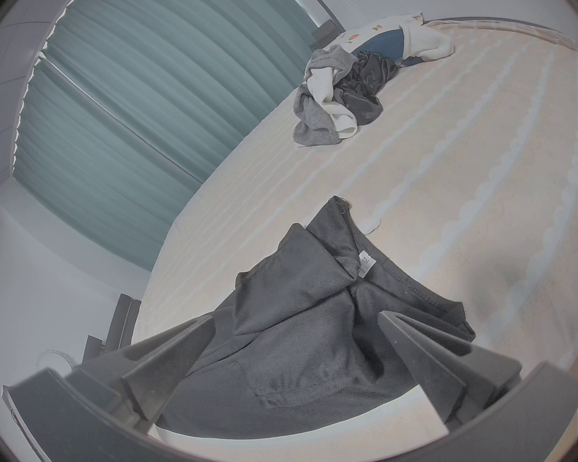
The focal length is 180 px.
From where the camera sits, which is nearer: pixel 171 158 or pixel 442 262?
pixel 442 262

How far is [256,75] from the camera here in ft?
3.873

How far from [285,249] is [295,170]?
0.649ft

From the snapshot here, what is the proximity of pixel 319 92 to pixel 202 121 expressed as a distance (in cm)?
146.4

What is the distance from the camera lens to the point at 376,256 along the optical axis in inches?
6.55

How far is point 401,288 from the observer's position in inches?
5.35

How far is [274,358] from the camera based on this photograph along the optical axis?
167 mm

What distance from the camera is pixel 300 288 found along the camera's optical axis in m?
0.201

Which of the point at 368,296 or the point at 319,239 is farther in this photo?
the point at 319,239

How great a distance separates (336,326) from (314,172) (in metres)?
0.258

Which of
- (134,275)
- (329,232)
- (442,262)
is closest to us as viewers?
(442,262)

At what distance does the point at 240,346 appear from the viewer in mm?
216

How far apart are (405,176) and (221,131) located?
1625 millimetres

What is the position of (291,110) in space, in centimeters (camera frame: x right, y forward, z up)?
(0.8, 73.3, 55.6)

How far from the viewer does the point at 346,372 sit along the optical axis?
12.0cm

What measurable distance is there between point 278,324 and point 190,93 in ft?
5.811

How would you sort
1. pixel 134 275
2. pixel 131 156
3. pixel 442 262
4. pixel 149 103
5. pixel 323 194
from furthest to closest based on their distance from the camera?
pixel 134 275 > pixel 131 156 > pixel 149 103 > pixel 323 194 > pixel 442 262

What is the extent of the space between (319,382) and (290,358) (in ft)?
0.128

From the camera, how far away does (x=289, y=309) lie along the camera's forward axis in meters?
0.191

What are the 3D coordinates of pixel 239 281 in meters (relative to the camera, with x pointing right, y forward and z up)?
(-0.078, 0.272, -0.080)

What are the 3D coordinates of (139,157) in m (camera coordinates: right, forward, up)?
(-1.422, 1.324, 0.686)

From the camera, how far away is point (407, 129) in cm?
21.5

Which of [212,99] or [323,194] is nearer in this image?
[323,194]
